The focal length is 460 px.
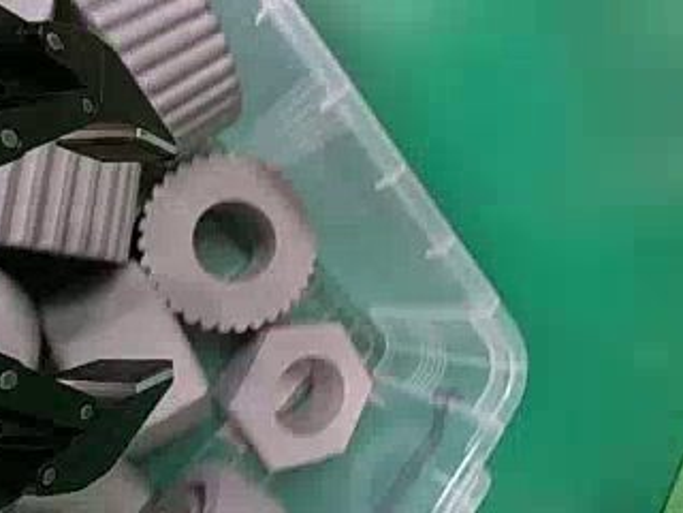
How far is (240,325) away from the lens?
0.904ft

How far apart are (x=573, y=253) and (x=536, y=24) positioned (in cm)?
26.1

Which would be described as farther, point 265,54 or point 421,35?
point 421,35

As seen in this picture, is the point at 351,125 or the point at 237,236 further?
the point at 237,236

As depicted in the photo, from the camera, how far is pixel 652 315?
0.58 metres

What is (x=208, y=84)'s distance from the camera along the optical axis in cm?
22.9

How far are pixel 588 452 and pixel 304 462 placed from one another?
38.5cm

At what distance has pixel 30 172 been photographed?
0.622 ft

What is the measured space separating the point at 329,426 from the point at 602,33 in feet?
1.90

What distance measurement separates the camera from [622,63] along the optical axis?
577mm

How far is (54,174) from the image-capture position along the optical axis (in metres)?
0.20

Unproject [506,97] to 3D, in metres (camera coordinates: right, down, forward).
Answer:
(0.175, -0.168, 0.475)

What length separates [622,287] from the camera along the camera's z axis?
55.2 centimetres

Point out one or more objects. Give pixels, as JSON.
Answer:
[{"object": "toothed gray ring", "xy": [291, 251]}]

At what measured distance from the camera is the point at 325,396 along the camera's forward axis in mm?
329

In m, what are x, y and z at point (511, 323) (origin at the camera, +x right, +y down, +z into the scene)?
(0.099, 0.039, 0.263)

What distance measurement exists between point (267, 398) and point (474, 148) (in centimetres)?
31.2

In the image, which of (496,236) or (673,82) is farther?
(673,82)
